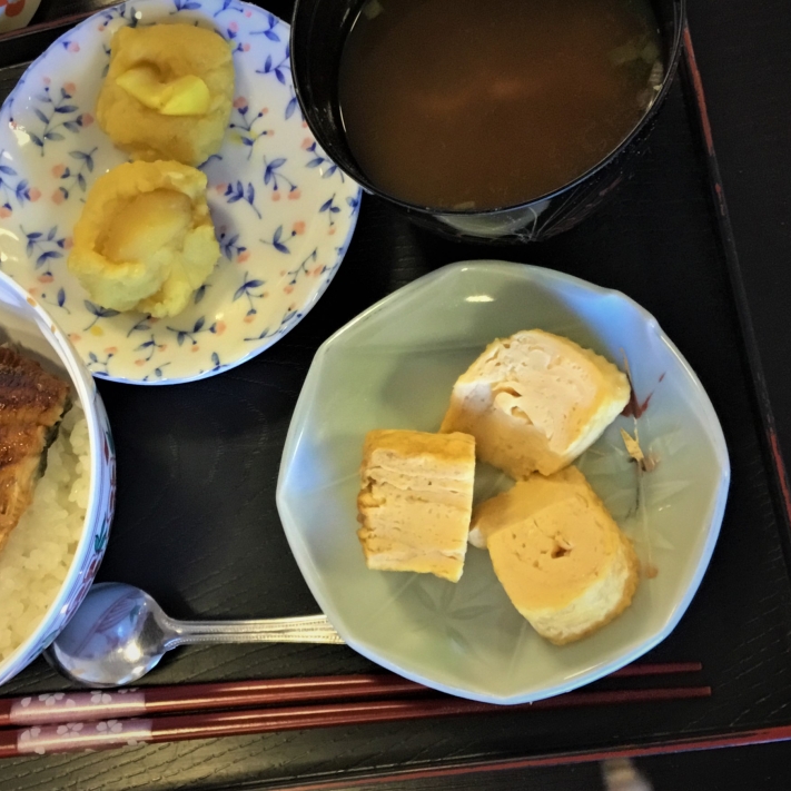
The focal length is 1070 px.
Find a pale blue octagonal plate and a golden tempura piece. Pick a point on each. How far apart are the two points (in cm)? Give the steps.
Pale blue octagonal plate: at (414, 394), depth ≈ 33.4 cm
Golden tempura piece: at (146, 238), depth ≈ 32.3 cm
Gap in the image plane ≈ 9.5 cm
Depth gap = 33.4 - 32.3 = 1.1 cm
Total distance = √(gap in the image plane² + depth gap²) = √(9.5² + 1.1²) = 9.6 cm
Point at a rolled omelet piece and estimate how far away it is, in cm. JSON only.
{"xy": [536, 403], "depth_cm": 30.7}
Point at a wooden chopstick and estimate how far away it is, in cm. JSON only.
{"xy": [268, 720], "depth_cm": 31.3}
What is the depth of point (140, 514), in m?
0.334
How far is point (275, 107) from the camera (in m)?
0.352
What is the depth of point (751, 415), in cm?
31.2
